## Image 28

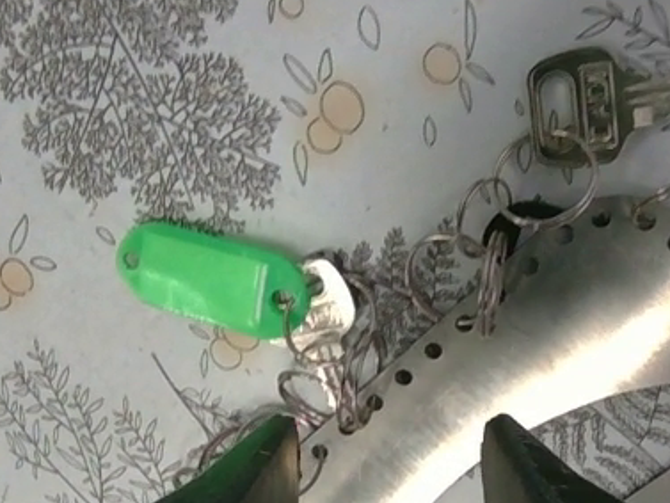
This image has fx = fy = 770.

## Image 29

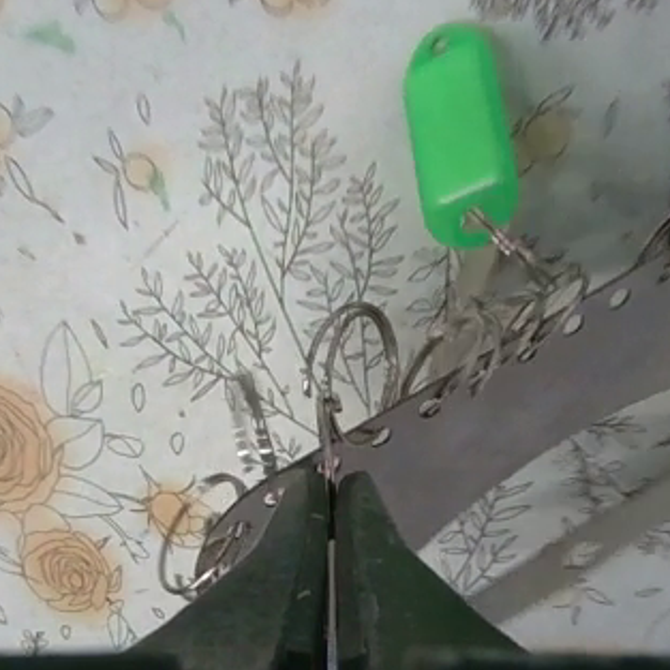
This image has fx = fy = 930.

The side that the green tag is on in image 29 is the right.
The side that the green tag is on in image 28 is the left.
